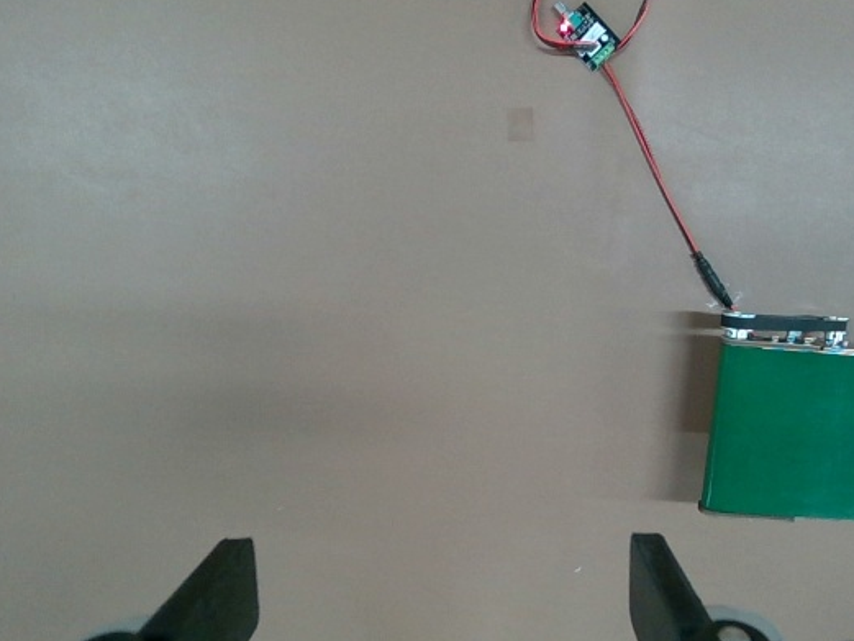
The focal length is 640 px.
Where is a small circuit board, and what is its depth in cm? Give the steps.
Position in the image: (582, 25)
Edges: (558, 4), (608, 58)
Size in the image = sqrt((608 - 558)^2 + (58 - 4)^2) = 74 px
Actual size: about 6.5 cm
Depth = focal length * actual size / size in the image = 640 * 6.5 / 74 = 56.2 cm
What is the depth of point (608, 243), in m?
0.590
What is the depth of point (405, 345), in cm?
60.5
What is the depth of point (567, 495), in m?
0.626
